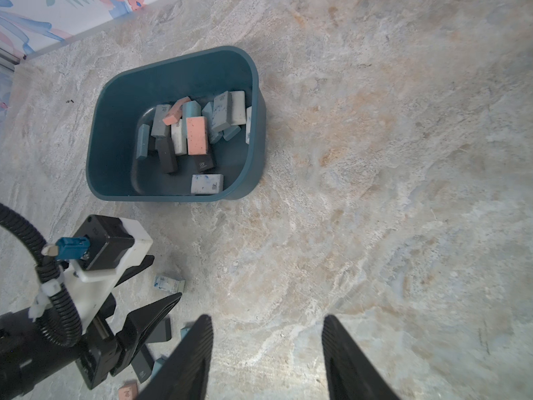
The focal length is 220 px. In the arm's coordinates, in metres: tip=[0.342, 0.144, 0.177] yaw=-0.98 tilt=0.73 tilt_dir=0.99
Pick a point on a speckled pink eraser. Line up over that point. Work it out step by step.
Speckled pink eraser: at (195, 122)
Where the gripper would land: (319, 280)
Offset right in the image ≈ -0.141 m
Offset up in the image ≈ 0.175 m
Image right, in the arm's axes = (cos(yaw), sin(yaw)) = (cos(-0.98), sin(-0.98)) = (0.557, -0.830)
Image up, in the arm's axes = (-sin(yaw), cos(yaw)) = (0.830, 0.557)
Move = offset right × image right + offset up × image up = -0.141 × (0.557, -0.830) + 0.175 × (0.830, 0.557) = (0.067, 0.215) m
Goal = tip + move = (0.342, 0.144) + (0.067, 0.215) = (0.409, 0.359) m
Distance to move = √(0.067² + 0.215²) = 0.225 m
Already lined up (within 0.02 m)? 0.225 ≥ 0.02, so no
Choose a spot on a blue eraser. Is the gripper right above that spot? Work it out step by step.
Blue eraser: at (144, 129)
Where the gripper would land: (319, 280)
Offset right in the image ≈ -0.233 m
Offset up in the image ≈ 0.184 m
Image right, in the arm's axes = (cos(yaw), sin(yaw)) = (cos(-0.98), sin(-0.98)) = (0.557, -0.830)
Image up, in the arm's axes = (-sin(yaw), cos(yaw)) = (0.830, 0.557)
Move = offset right × image right + offset up × image up = -0.233 × (0.557, -0.830) + 0.184 × (0.830, 0.557) = (0.023, 0.296) m
Goal = tip + move = (0.342, 0.144) + (0.023, 0.296) = (0.365, 0.440) m
Distance to move = √(0.023² + 0.296²) = 0.297 m
Lined up (within 0.02 m)? 0.297 ≥ 0.02, so no
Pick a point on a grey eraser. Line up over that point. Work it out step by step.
Grey eraser: at (222, 104)
Where the gripper would land: (319, 280)
Offset right in the image ≈ -0.106 m
Offset up in the image ≈ 0.194 m
Image right, in the arm's axes = (cos(yaw), sin(yaw)) = (cos(-0.98), sin(-0.98)) = (0.557, -0.830)
Image up, in the arm's axes = (-sin(yaw), cos(yaw)) = (0.830, 0.557)
Move = offset right × image right + offset up × image up = -0.106 × (0.557, -0.830) + 0.194 × (0.830, 0.557) = (0.102, 0.196) m
Goal = tip + move = (0.342, 0.144) + (0.102, 0.196) = (0.444, 0.340) m
Distance to move = √(0.102² + 0.196²) = 0.221 m
Already lined up (within 0.02 m)? 0.221 ≥ 0.02, so no
